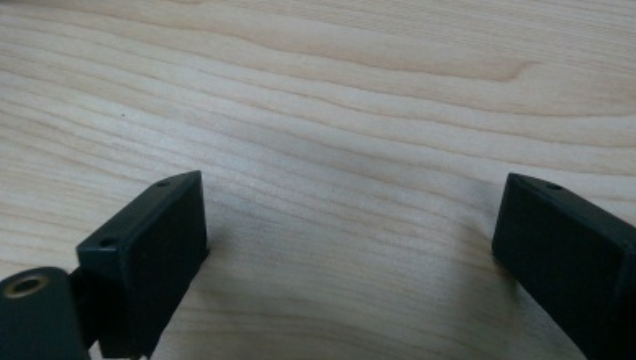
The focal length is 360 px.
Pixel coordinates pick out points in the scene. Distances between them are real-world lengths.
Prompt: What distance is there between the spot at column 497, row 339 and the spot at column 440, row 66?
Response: 9.2 cm

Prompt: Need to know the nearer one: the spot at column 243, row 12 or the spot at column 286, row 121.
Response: The spot at column 286, row 121

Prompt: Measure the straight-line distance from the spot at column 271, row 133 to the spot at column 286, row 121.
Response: 0.7 cm

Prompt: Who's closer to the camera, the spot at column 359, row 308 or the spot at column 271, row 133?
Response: The spot at column 359, row 308

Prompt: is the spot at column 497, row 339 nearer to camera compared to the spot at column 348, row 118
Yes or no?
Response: Yes

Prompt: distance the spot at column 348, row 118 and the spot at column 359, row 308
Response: 6.1 cm

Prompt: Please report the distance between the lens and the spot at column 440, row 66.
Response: 13.2 cm

